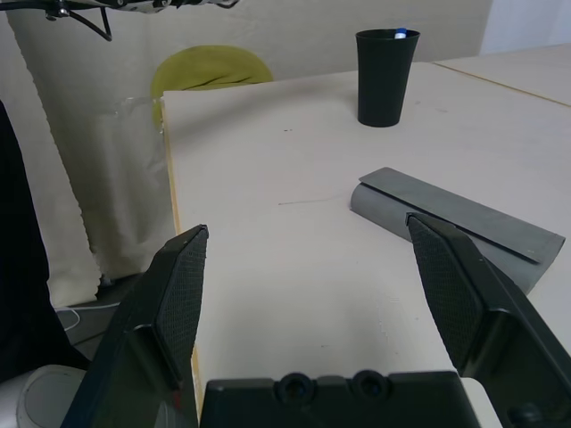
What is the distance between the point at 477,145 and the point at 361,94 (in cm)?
16.6

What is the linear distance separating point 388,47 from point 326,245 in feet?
0.912

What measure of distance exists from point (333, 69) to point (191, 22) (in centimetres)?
44.7

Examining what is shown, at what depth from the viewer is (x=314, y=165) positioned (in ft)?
1.389

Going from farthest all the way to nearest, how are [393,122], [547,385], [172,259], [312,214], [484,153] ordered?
1. [393,122]
2. [484,153]
3. [312,214]
4. [172,259]
5. [547,385]

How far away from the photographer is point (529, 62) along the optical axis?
0.752m

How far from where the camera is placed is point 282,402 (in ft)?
0.199

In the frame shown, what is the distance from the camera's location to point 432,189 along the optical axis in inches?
12.25

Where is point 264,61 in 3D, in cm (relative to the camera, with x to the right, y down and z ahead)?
(-5.1, -44.7, 102.0)

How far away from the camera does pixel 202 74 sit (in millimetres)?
923

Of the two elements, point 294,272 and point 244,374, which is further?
point 294,272

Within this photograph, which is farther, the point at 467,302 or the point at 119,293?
the point at 119,293

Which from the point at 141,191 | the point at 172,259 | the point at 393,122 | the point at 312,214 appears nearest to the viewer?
the point at 172,259

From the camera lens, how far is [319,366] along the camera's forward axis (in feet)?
0.700

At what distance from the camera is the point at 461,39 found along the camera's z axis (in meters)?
1.229

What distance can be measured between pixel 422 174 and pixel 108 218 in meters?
1.051

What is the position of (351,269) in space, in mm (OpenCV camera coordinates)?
(55, 43, 278)

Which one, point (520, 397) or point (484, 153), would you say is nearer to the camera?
point (520, 397)

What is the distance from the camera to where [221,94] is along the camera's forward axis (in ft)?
2.193

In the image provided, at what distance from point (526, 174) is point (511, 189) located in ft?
0.143

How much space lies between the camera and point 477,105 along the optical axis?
558 mm

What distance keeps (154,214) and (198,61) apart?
1.763 feet

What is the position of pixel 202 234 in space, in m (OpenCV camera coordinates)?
(-0.028, 0.007, 0.125)
